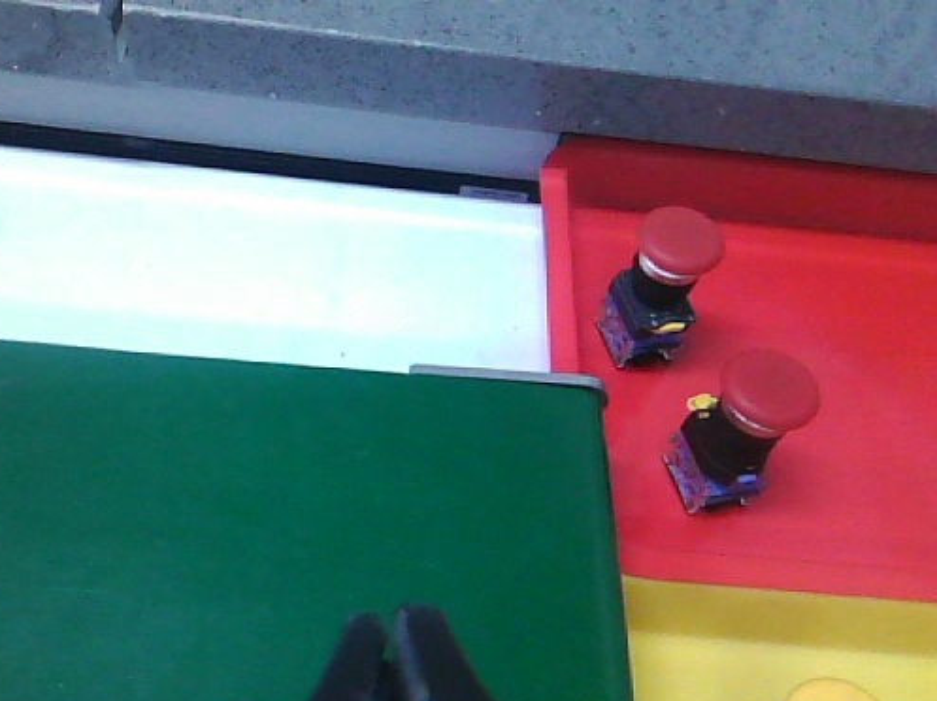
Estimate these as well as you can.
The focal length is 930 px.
**Question:** whats the distance to the belt at (168, 547) from the gripper fingers
**Answer:** 21.1 centimeters

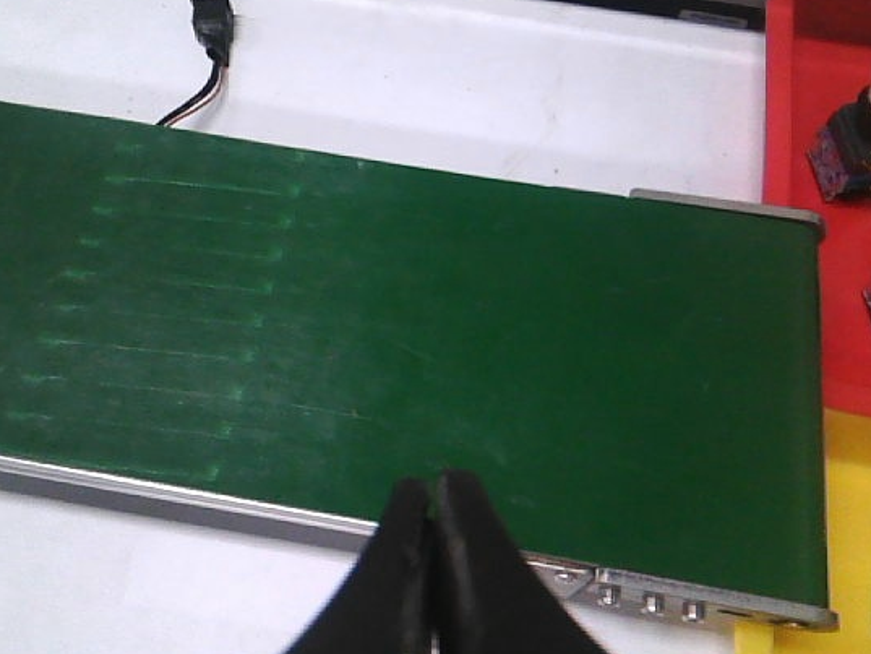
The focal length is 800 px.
**Question:** whats the distance to the yellow tray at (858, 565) from the gripper fingers
**Answer:** 28.4 centimeters

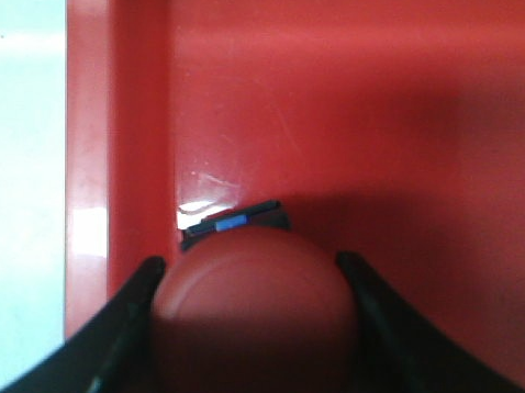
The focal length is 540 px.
**Question:** whats the distance to the red tray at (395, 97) from the gripper fingers
**Answer:** 8.9 centimeters

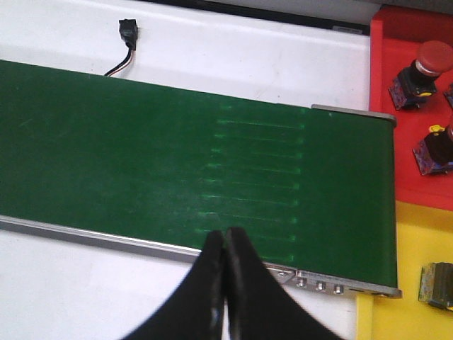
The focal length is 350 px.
**Question:** whats the distance to the red tray at (386, 99) from the gripper fingers
**Answer:** 36.1 centimeters

